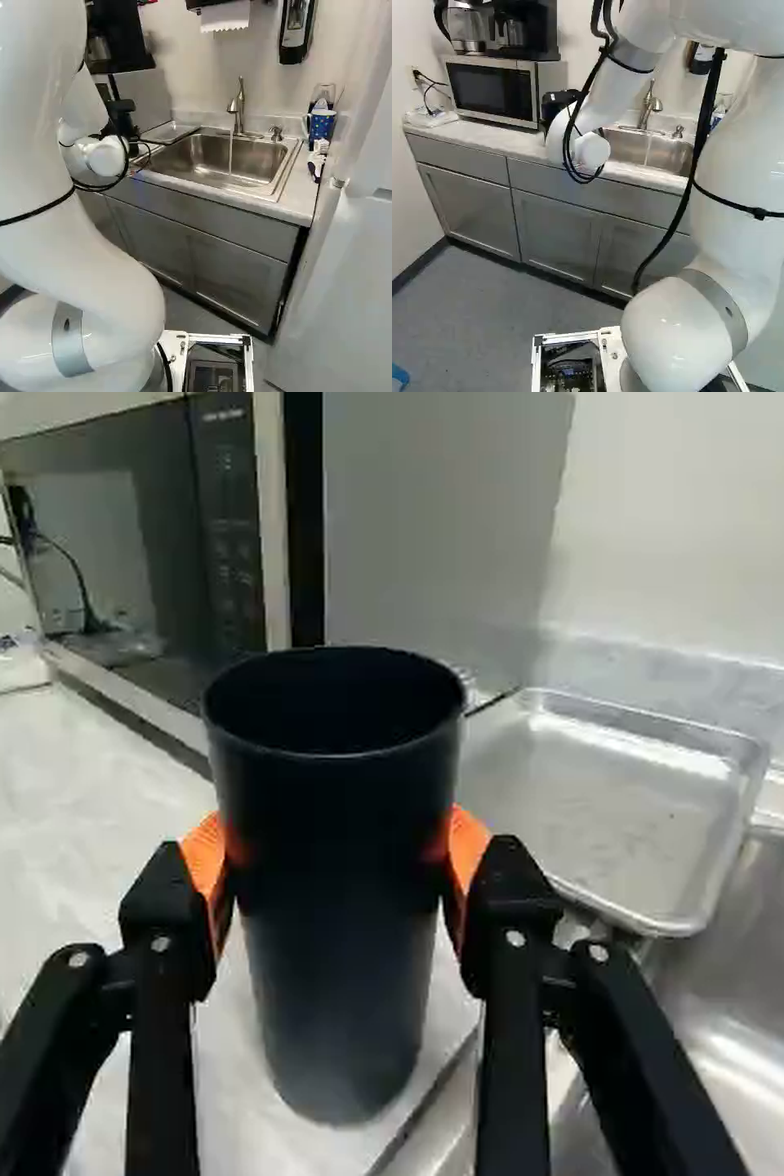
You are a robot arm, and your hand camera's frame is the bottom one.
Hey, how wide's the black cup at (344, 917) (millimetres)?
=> roughly 62 mm
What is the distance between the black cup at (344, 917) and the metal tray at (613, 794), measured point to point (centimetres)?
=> roughly 39 cm
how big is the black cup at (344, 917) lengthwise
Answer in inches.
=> roughly 7 in
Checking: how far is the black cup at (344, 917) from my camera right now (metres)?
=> roughly 0.13 m
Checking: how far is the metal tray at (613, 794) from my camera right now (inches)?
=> roughly 17 in
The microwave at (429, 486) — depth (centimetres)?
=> roughly 34 cm
